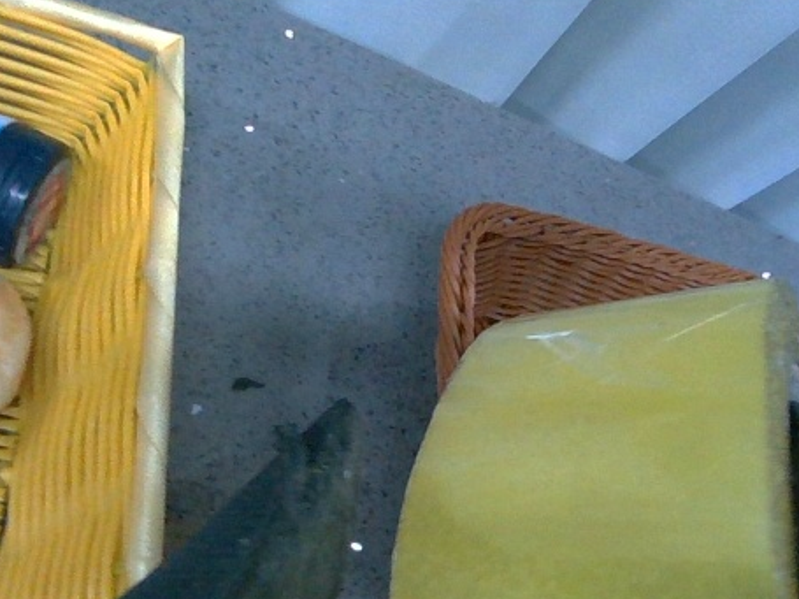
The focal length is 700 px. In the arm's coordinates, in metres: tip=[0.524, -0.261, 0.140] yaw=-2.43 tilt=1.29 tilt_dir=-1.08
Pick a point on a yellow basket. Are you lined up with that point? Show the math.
Yellow basket: pixel (48, 505)
Spot straight below the gripper: (565, 423)
Offset right in the picture ≈ -0.044 m
Offset up in the picture ≈ 0.039 m, after correcting for the viewing angle (in raw pixels, the point is below the landing spot)
Picture right, in the arm's axes = (cos(yaw), sin(yaw)) = (cos(-2.43), sin(-2.43)) = (-0.757, -0.653)
Picture up, in the arm's axes = (-sin(yaw), cos(yaw)) = (0.653, -0.757)
Move = offset right · picture right + offset up · picture up = -0.044 · (-0.757, -0.653) + 0.039 · (0.653, -0.757) = (0.059, -0.001) m
New position = tip + move = (0.524, -0.261) + (0.059, -0.001) = (0.583, -0.262) m
Length of the move = √(0.059² + (-0.001)²) = 0.059 m
Lined up (within 0.02 m)? 0.059 ≥ 0.02, so no
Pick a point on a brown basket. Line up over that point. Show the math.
Brown basket: pixel (513, 260)
Spot straight below the gripper: (565, 423)
Offset right in the picture ≈ 0.115 m, after correcting for the viewing angle (in raw pixels, the point is left of the landing spot)
Offset up in the picture ≈ 0.205 m
Picture right, in the arm's axes = (cos(yaw), sin(yaw)) = (cos(-2.43), sin(-2.43)) = (-0.757, -0.653)
Picture up, in the arm's axes = (-sin(yaw), cos(yaw)) = (0.653, -0.757)
Move = offset right · picture right + offset up · picture up = 0.115 · (-0.757, -0.653) + 0.205 · (0.653, -0.757) = (0.047, -0.230) m
New position = tip + move = (0.524, -0.261) + (0.047, -0.230) = (0.571, -0.491) m
Length of the move = √(0.047² + (-0.230)²) = 0.235 m
Already lined up (within 0.02 m)? 0.235 ≥ 0.02, so no
